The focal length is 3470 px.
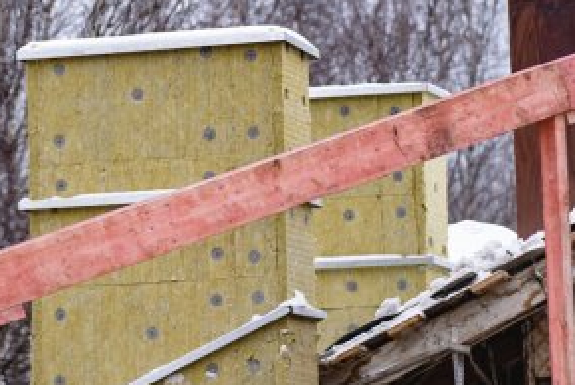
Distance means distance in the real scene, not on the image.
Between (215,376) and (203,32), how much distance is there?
1909 millimetres

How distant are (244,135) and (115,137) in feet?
2.34

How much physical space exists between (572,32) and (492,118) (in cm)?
615

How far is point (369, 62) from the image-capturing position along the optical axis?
48642mm

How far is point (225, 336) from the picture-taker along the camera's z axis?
15.6m

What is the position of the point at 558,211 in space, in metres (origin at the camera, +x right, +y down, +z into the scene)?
(1.04, 0.07, 13.36)

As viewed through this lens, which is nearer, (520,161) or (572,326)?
(572,326)

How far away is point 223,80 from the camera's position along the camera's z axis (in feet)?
55.0

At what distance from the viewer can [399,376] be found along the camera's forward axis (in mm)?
16395

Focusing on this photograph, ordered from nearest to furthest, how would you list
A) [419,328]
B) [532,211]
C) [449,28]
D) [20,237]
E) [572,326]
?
[572,326], [419,328], [532,211], [20,237], [449,28]

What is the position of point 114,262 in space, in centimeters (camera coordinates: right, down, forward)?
(-65, 27, 1306)

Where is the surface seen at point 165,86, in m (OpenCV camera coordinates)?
(-0.59, -0.52, 16.88)

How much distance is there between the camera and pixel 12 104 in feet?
105

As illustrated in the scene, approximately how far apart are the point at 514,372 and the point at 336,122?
5.40m

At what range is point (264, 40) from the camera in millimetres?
16597

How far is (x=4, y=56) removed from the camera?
3234 cm

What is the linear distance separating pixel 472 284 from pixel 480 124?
2.43 m

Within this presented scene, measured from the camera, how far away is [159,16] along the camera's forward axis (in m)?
36.1

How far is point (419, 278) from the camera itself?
21430mm

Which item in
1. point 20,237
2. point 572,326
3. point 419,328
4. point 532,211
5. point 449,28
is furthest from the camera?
point 449,28

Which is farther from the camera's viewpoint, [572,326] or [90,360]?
[90,360]

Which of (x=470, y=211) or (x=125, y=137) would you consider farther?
(x=470, y=211)

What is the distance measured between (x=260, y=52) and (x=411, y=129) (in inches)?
126
